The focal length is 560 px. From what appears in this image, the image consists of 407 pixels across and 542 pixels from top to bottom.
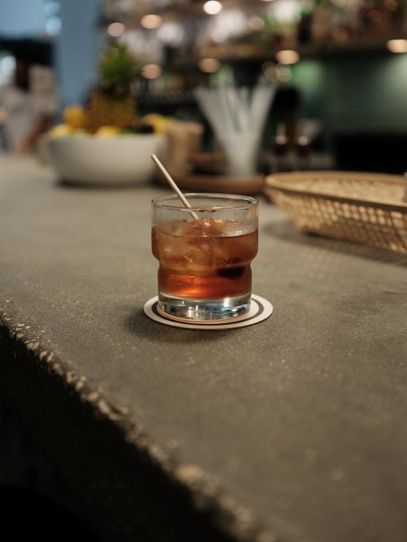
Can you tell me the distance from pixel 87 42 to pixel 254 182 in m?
5.51

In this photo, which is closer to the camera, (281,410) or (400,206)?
(281,410)

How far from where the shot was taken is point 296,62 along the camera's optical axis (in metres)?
4.70

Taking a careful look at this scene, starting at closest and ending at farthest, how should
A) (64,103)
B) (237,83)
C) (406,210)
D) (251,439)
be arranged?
(251,439) < (406,210) < (237,83) < (64,103)

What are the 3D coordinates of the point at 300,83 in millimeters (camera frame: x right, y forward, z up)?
(821, 4754, 1590)

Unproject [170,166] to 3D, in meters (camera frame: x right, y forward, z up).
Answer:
(-0.10, 1.64, 0.31)

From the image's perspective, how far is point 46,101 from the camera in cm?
359

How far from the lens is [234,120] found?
145cm

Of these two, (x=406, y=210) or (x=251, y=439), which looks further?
(x=406, y=210)

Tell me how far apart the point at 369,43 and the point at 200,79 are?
1.89m

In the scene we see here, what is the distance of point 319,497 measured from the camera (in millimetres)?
301

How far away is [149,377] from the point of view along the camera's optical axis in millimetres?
444

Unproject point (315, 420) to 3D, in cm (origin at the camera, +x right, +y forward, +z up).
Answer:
(8, 38, -10)

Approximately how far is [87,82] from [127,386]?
20.7 feet

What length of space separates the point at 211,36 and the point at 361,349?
5.07 meters

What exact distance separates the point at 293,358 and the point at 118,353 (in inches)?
6.0

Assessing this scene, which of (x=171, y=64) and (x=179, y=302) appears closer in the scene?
(x=179, y=302)

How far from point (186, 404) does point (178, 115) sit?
501cm

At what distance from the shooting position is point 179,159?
1618 mm

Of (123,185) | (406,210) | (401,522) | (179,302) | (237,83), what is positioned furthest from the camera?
(237,83)

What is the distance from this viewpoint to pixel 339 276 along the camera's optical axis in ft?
2.45

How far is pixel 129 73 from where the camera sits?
67.7 inches

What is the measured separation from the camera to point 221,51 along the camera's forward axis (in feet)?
15.4
